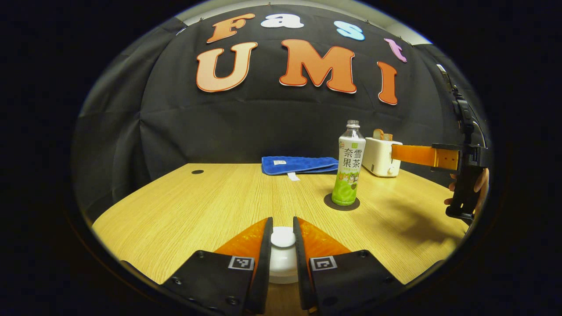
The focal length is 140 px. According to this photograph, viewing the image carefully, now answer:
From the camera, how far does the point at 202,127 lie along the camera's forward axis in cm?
56.5

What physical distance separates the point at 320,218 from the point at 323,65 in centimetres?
65.2

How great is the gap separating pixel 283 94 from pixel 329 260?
60.7cm

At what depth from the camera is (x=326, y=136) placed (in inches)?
23.53

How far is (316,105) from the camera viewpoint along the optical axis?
1.793 feet

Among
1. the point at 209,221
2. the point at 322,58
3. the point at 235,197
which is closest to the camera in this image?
the point at 209,221

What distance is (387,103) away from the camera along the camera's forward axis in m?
0.463

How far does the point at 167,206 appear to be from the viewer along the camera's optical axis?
0.248m

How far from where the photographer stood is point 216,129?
58.0 cm

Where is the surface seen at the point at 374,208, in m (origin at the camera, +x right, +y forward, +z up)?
(0.230, 0.273, -0.134)

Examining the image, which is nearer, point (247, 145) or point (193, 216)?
point (193, 216)

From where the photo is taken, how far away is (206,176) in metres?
0.487

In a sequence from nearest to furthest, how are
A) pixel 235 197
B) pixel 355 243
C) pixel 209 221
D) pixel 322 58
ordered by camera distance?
pixel 355 243, pixel 209 221, pixel 235 197, pixel 322 58

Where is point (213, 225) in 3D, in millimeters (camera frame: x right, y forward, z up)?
(-135, 226, -146)

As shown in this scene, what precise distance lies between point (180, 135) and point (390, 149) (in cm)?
92.5

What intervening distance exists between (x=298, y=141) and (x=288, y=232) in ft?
1.760

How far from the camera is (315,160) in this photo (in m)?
0.577

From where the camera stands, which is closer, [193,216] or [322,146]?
[193,216]

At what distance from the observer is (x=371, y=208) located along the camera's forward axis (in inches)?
10.86

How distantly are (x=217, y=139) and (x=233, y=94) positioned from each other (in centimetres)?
24.8

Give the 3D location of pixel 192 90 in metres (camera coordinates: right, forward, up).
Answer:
(-0.418, 0.480, 0.372)

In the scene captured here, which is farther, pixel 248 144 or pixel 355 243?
pixel 248 144

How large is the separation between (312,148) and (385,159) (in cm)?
32.6
